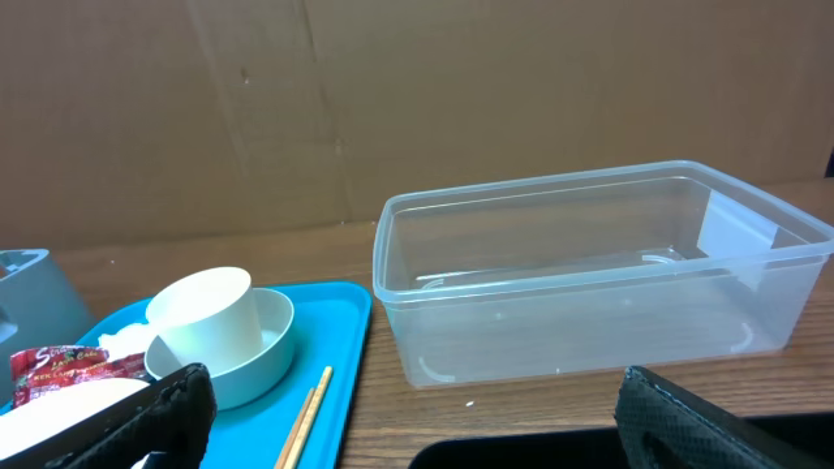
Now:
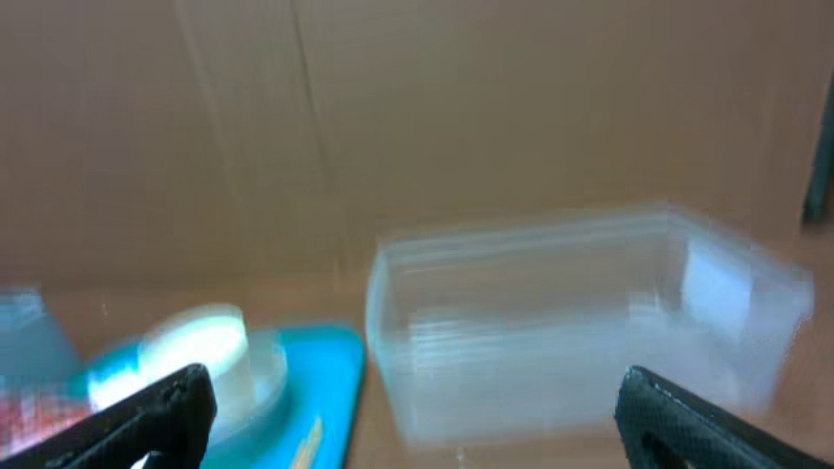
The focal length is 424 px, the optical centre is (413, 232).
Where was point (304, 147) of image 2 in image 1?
[305, 95]
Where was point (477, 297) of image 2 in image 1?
[485, 247]
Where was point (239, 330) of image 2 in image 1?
[245, 281]
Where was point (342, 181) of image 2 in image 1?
[345, 131]
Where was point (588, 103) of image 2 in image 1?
[605, 43]
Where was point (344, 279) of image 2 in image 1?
[350, 232]
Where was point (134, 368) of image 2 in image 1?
[143, 320]
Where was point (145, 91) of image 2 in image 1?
[137, 37]
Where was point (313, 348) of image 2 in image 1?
[320, 299]
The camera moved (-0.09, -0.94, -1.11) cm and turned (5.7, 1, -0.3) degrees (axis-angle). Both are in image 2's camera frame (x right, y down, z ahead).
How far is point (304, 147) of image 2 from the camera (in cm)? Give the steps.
In image 1: (305, 95)
Lens distortion: small
Without the rotation = (305, 95) rotated by (-5.7, -1, 0.3) degrees = (301, 139)
Shift in y = 139 - 147 = -8 px, too small to triangulate
Estimated depth ≈ 59.6 cm
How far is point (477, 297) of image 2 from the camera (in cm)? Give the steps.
In image 1: (485, 247)
Lens distortion: small
Without the rotation = (485, 247) rotated by (-5.7, -1, 0.3) degrees = (478, 290)
Shift in y = 290 - 297 = -7 px, too small to triangulate
Estimated depth ≈ 46.6 cm
